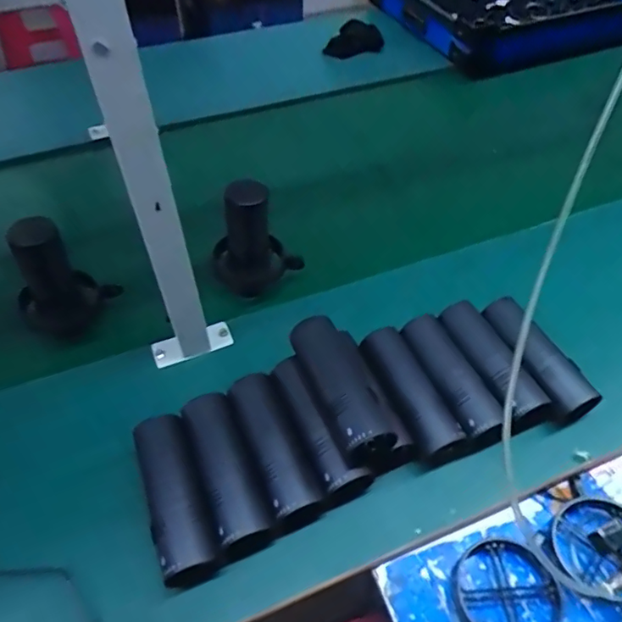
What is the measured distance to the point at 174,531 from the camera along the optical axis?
49.5cm

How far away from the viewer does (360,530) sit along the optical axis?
1.822ft

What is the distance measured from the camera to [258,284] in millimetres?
756

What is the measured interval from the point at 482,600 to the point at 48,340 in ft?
2.047

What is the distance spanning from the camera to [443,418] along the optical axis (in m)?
0.582

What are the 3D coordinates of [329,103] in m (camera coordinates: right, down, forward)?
(0.038, -0.429, 1.110)

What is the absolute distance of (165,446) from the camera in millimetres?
556

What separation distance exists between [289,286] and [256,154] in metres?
0.413

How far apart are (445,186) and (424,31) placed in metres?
0.416

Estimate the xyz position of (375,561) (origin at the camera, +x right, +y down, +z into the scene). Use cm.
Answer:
(6.5, 25.2, 54.0)

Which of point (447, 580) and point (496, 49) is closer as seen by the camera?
point (447, 580)

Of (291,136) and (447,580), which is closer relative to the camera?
(447,580)

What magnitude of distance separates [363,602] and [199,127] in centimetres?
88.6

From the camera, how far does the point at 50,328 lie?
0.733 metres

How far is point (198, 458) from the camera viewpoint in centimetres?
55.4

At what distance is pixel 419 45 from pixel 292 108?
0.385 m

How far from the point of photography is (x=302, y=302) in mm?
732

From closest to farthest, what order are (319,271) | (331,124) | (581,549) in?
1. (581,549)
2. (319,271)
3. (331,124)

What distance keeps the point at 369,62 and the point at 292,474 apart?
1045 mm

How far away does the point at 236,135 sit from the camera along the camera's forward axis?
1125 millimetres

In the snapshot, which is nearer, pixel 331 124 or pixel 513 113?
pixel 513 113

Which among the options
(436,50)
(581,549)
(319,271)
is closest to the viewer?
(581,549)

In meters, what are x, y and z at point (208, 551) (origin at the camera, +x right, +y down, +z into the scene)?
(-0.094, 0.221, 0.494)
